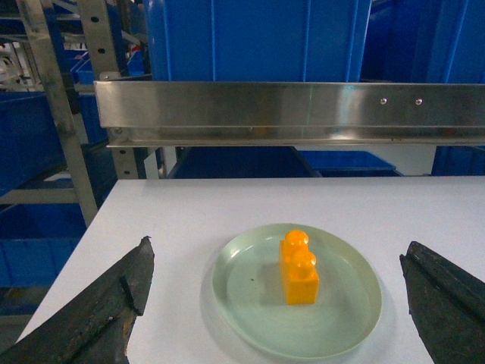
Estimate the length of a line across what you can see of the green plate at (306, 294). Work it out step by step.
Actual size ≈ 17.6 cm
Opposite edges: (214, 269), (379, 314)
Apparent size = sqrt((379 - 214)^2 + (314 - 269)^2) = 171 px
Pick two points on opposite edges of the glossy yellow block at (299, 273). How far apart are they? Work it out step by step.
Actual size ≈ 7.6 cm
Opposite edges: (292, 231), (304, 303)
Apparent size = sqrt((304 - 292)^2 + (303 - 231)^2) = 73 px
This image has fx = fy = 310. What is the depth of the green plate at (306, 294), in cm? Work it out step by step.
Distance = focal length * actual size / apparent size = 310 * 17.6 / 171 = 31.9 cm
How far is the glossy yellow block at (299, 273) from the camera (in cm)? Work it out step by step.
Distance = focal length * actual size / apparent size = 310 * 7.6 / 73 = 32.3 cm
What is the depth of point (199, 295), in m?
0.331
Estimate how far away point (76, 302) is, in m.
0.073
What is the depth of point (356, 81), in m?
0.464
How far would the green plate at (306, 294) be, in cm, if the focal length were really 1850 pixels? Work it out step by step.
Distance = focal length * actual size / apparent size = 1850 * 17.6 / 171 = 190.4 cm
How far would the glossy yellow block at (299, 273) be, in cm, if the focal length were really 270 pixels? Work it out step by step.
Distance = focal length * actual size / apparent size = 270 * 7.6 / 73 = 28.1 cm
